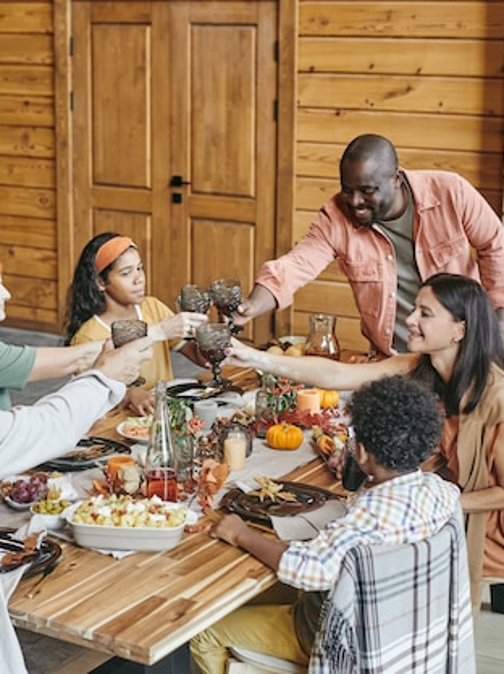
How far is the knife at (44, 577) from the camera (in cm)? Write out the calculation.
Opposite edges: (57, 560), (29, 599)
Physical span across the line of sight ≈ 9.7 cm
Apparent span = √((57 − 29)² + (599 − 560)²) = 48 px
Focal length ≈ 1420 px
Depth = focal length × physical span ÷ apparent span = 1420 × 9.7 ÷ 48 = 287.0 cm
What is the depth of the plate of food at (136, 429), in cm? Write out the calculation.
Opposite edges: (116, 429), (149, 429)
Physical span across the line of sight ≈ 9.2 cm
Apparent span = 149 − 116 = 33 px
Depth = focal length × physical span ÷ apparent span = 1420 × 9.2 ÷ 33 = 395.9 cm
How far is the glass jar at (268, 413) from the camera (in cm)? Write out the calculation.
Opposite edges: (263, 383), (262, 436)
Physical span across the line of sight ≈ 14.8 cm
Apparent span = √((263 − 262)² + (436 − 383)²) = 53 px
Depth = focal length × physical span ÷ apparent span = 1420 × 14.8 ÷ 53 = 396.5 cm
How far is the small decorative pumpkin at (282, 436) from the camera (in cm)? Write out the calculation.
Opposite edges: (265, 436), (304, 436)
Physical span across the line of sight ≈ 10.4 cm
Apparent span = 304 − 265 = 39 px
Depth = focal length × physical span ÷ apparent span = 1420 × 10.4 ÷ 39 = 378.7 cm
